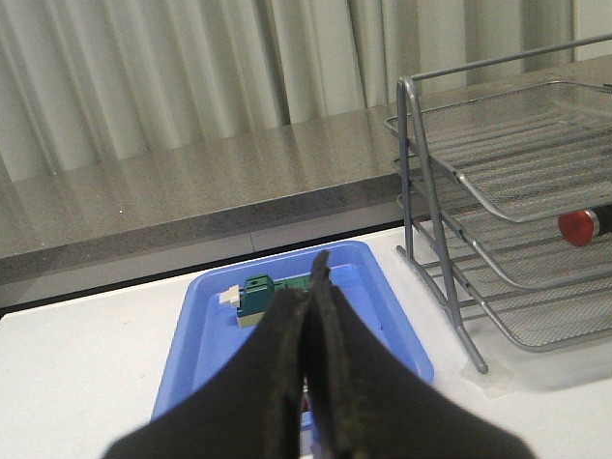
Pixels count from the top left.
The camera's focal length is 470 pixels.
Q: How far into the scene is the spot at pixel <558, 101>, counting from the camera? (Unit: millimetres) No need to be exact.
A: 678 mm.
Q: So how far away from us is the spot at pixel <320, 248> in this picture? (Unit: millimetres) No need to be exact.
A: 696 mm.
Q: Which one is more distant from the lens: the spot at pixel <190, 59> or the spot at pixel <368, 345>?
A: The spot at pixel <190, 59>.
Q: What's the length of the vector from the spot at pixel <320, 248> to the spot at pixel <558, 101>? (Unit: millimetres) No need to be exact.
A: 402 mm.
